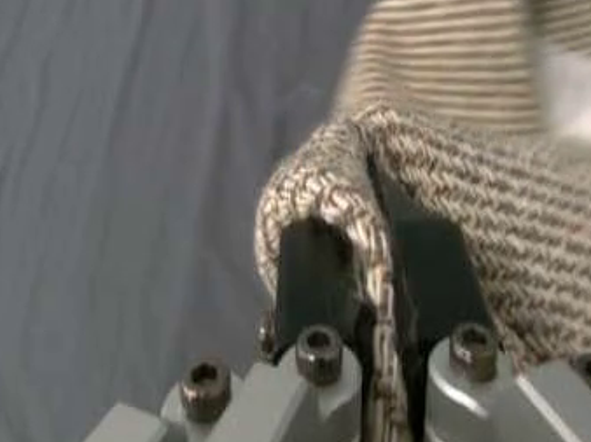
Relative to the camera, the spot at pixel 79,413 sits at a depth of 18.1in.
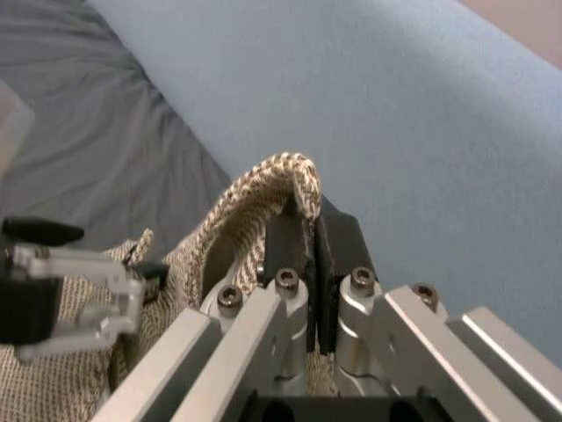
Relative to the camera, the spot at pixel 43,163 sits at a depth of 18.3in.
